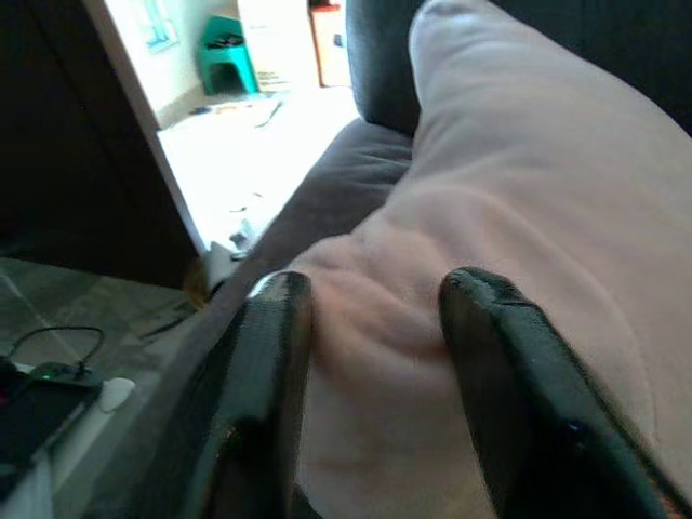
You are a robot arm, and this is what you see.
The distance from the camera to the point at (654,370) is 3.9 inches.
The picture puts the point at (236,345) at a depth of 2.6 inches.
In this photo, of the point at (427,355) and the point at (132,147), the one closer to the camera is the point at (427,355).
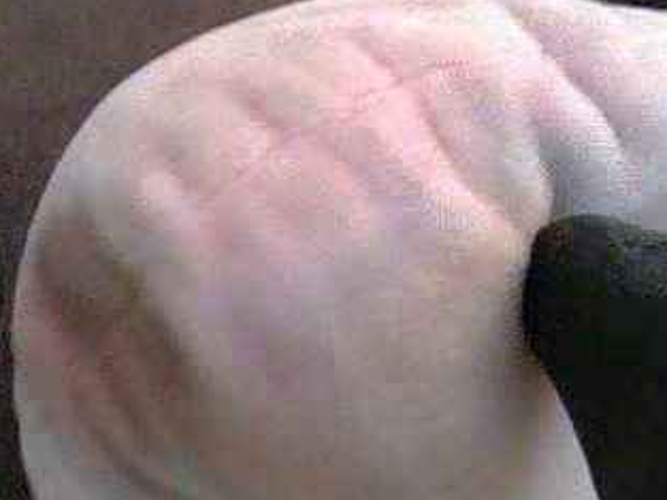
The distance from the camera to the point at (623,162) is 4.4 inches.
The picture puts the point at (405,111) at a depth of 3.9 inches.
